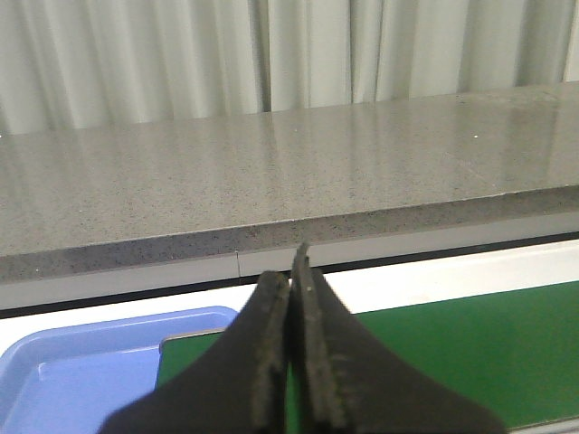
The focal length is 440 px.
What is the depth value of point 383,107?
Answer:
114.6cm
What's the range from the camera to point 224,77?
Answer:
116.6cm
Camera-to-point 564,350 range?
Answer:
38.4cm
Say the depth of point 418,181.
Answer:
68.0cm
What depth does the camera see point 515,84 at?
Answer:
125.0cm
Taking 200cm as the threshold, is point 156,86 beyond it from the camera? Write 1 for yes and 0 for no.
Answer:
0
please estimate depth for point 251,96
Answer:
116.6cm
